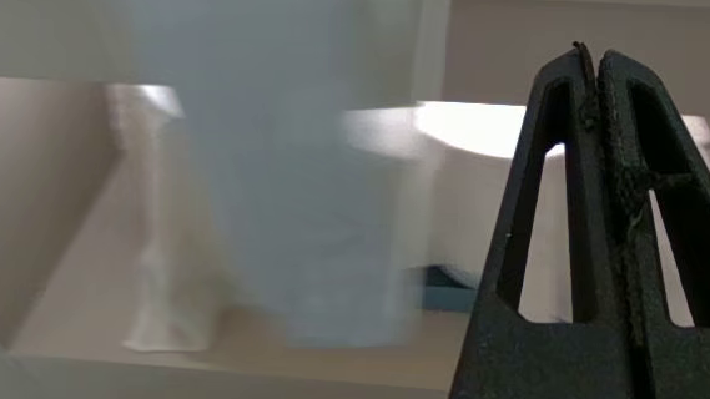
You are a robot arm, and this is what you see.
Give the depth of the spot at pixel (463, 124) relative to the camera. Tell me briefly.
Around 0.694 m.
Give the depth of the spot at pixel (10, 191) relative to the camera. Tell me briefly.
Around 0.916 m.
Give the depth of the spot at pixel (86, 207) relative to the camera. Tell me briefly.
Around 1.034 m.
